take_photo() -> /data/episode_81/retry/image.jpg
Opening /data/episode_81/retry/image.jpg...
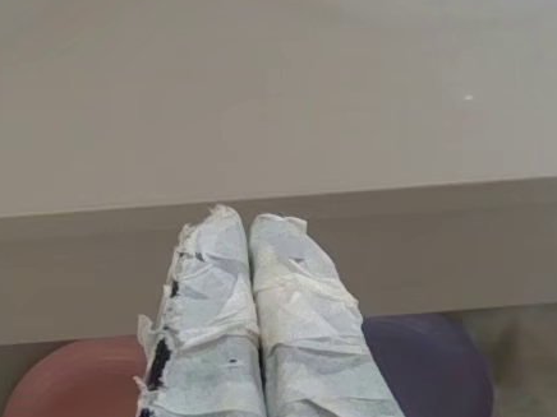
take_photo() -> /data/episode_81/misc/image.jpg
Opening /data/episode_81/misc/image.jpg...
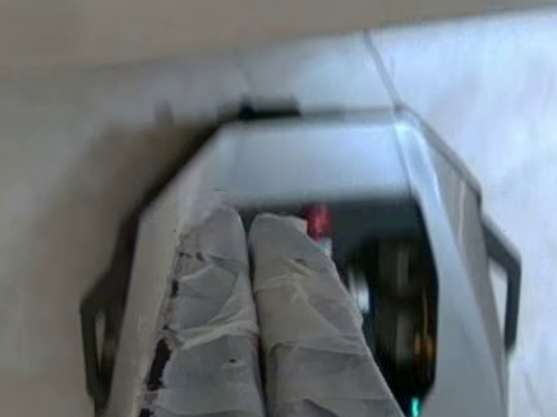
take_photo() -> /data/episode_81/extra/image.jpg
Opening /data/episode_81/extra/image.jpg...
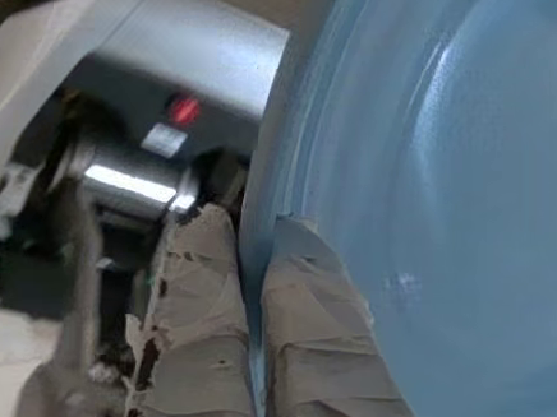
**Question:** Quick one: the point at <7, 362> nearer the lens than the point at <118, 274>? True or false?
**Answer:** false

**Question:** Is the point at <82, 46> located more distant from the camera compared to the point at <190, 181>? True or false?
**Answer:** false

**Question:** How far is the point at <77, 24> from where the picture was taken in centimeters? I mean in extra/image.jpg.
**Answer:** 83.7

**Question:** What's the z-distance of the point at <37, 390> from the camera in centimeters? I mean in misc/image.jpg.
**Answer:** 119.6

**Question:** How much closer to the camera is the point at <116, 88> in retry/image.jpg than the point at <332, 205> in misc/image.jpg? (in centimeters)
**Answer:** 63.9

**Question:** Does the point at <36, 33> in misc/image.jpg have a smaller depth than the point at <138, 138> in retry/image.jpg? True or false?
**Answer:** true

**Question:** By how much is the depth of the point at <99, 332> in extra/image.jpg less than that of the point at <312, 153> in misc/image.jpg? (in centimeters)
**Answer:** 13.4

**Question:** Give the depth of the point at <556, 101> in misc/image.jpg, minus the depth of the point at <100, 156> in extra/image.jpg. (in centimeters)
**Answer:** 42.8

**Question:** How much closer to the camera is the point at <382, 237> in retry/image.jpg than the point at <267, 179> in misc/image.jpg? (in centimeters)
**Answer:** 62.7

